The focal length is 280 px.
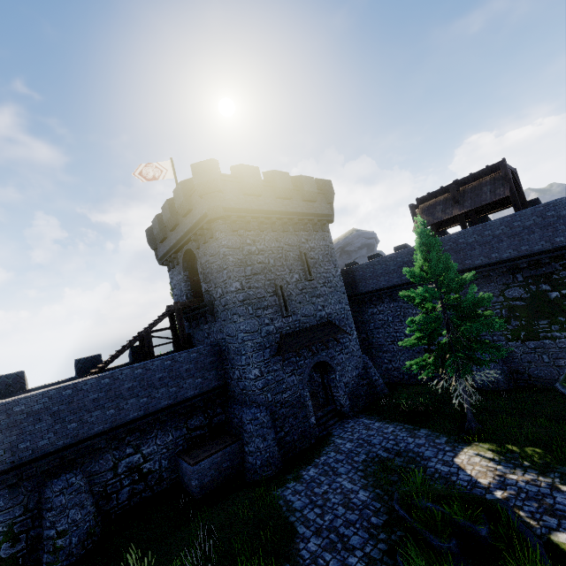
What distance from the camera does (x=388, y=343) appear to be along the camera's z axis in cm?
2461

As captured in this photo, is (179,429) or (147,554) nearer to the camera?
(147,554)

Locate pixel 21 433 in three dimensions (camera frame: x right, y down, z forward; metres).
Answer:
(-10.82, 6.24, 11.72)

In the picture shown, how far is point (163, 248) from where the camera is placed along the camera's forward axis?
22.3m

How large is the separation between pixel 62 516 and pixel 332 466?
1152cm

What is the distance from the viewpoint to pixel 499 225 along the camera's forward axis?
17453mm

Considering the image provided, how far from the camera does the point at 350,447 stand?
14688 millimetres

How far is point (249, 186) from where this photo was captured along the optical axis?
56.1 feet

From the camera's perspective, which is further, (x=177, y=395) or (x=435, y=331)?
(x=177, y=395)

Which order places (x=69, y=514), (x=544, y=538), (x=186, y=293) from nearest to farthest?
(x=544, y=538) < (x=69, y=514) < (x=186, y=293)

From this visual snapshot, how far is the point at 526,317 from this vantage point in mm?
17359

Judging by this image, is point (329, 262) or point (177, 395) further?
point (329, 262)

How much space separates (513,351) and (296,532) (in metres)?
17.0

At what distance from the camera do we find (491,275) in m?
18.5

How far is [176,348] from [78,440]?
684 cm

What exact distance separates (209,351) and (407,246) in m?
19.9

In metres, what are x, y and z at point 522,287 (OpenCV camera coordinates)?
(14.67, 0.30, 17.36)

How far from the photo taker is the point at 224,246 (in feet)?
53.4

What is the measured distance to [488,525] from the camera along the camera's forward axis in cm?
666

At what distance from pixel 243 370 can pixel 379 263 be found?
14.6 meters

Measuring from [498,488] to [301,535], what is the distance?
696cm

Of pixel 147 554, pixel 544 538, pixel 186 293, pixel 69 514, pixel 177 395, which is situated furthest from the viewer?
pixel 186 293

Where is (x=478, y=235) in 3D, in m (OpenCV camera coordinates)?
(12.68, -3.06, 18.31)
